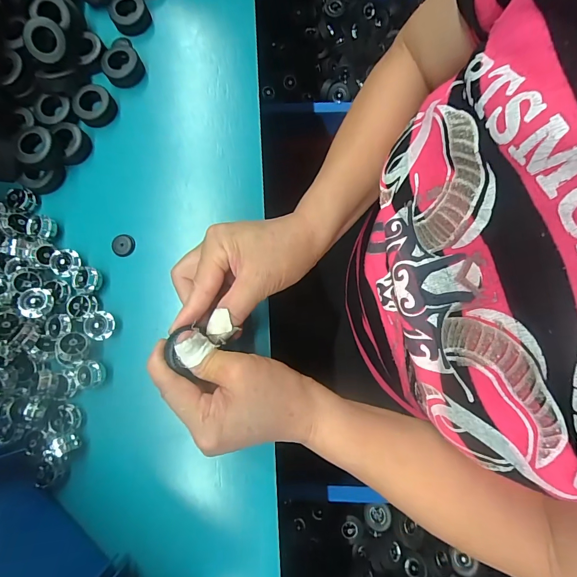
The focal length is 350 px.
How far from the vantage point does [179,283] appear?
0.273m

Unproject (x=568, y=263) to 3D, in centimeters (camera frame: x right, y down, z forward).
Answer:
(12.2, -1.1, 15.3)

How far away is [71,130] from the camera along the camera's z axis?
0.349 metres

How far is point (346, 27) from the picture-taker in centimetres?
60.0

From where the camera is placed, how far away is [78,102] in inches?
13.77

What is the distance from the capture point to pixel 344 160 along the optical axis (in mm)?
290

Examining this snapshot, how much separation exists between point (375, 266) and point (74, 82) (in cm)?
35.0

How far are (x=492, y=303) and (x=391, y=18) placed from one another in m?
0.607

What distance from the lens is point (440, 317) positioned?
8.89 inches

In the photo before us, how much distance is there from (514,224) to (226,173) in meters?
0.250

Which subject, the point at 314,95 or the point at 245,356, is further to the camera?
the point at 314,95

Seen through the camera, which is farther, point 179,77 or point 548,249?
point 179,77

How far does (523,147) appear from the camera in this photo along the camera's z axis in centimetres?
15.5

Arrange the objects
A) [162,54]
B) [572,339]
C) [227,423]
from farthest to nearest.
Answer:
[162,54]
[227,423]
[572,339]

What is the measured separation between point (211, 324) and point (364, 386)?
0.245 meters

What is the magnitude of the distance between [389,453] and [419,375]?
5.6 centimetres

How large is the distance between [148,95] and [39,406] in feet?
1.028

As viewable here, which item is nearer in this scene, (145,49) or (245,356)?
(245,356)

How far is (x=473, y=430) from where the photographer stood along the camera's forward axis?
20.3cm

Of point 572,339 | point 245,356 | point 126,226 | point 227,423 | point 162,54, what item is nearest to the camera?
point 572,339

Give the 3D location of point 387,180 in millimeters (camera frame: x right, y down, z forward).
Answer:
(72, -79, 254)

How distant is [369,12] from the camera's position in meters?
0.592

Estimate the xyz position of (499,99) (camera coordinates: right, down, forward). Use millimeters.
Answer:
(100, -90, 166)
